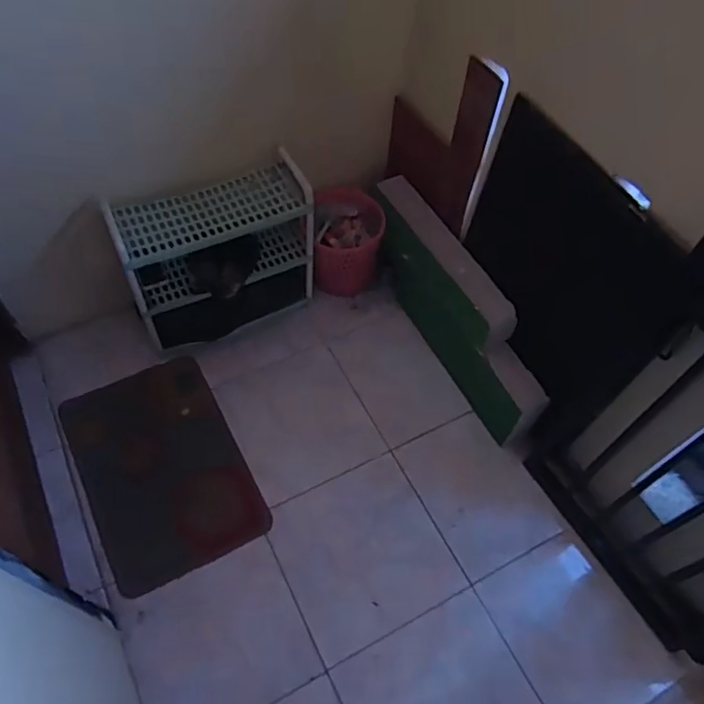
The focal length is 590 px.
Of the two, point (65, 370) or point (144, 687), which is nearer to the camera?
point (144, 687)

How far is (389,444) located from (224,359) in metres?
0.549

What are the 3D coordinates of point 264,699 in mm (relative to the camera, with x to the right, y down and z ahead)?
(-199, 786, 1328)

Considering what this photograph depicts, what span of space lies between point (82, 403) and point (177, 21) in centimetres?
104.6

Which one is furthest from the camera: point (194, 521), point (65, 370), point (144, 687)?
point (65, 370)

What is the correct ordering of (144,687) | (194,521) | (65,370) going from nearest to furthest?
(144,687) → (194,521) → (65,370)

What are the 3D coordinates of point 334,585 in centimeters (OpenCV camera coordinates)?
(-4.3, 58.0, 146.3)

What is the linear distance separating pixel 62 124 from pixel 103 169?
0.460 feet

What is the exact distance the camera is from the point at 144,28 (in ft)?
4.727

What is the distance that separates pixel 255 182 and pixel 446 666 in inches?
53.37

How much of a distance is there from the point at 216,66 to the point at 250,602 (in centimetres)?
138.8

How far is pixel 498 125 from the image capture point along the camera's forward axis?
1.436m

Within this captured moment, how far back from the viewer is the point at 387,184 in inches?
72.70

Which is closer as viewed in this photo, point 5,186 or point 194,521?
point 5,186

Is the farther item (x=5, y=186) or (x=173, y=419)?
(x=173, y=419)

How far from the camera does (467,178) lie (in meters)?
1.621

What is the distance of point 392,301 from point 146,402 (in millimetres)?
835

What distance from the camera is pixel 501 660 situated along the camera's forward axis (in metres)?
1.428

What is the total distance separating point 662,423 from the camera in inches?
48.70

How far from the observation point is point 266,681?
4.424 ft

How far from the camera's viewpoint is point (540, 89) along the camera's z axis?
132.0 centimetres

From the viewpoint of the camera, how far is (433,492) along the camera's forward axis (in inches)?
63.24

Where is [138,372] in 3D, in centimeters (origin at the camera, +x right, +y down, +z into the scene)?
(-63.4, 6.0, 174.1)
